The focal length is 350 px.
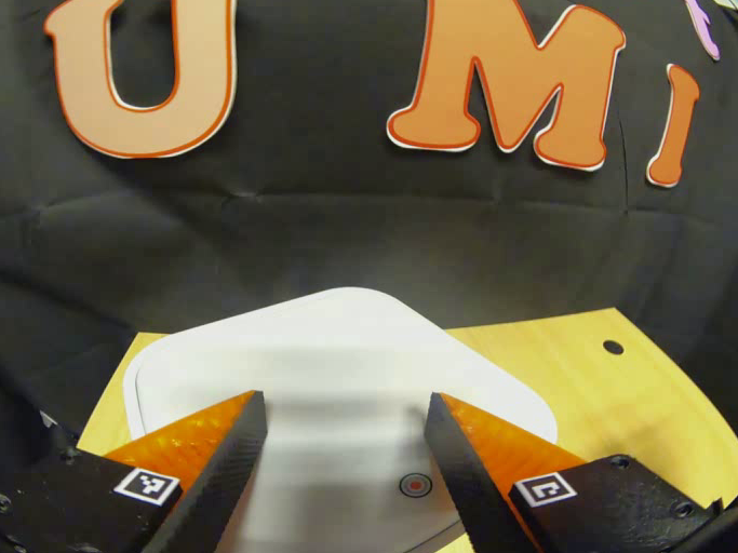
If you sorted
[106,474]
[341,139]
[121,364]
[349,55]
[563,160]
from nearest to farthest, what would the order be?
[106,474]
[349,55]
[341,139]
[563,160]
[121,364]

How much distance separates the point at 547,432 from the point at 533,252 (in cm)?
47.4

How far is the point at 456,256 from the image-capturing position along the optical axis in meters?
0.56

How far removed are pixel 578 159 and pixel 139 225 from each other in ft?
2.27

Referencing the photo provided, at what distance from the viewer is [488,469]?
9.1cm

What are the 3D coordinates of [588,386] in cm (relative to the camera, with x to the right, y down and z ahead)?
(44.5, 24.8, 56.5)

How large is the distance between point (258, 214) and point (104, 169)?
0.25 meters

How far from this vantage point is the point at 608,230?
582mm

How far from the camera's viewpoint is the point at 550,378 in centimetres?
59.2

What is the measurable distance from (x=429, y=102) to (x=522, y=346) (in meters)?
0.57

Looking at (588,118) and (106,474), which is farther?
(588,118)

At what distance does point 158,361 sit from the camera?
8.54 inches

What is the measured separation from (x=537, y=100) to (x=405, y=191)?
0.25m

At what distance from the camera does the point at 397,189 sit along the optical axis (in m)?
0.45

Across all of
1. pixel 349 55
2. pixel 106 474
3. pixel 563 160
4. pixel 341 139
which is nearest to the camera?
pixel 106 474

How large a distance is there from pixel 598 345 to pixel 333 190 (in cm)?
71.0

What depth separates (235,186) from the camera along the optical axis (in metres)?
0.41

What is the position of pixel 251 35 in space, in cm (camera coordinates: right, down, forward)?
(-12.7, -31.3, 28.7)

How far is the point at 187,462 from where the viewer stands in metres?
0.09

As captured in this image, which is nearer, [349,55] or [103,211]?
[349,55]

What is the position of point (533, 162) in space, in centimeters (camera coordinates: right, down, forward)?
(24.8, -19.0, 45.2)

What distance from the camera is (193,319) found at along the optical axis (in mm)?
577

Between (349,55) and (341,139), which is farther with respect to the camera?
(341,139)
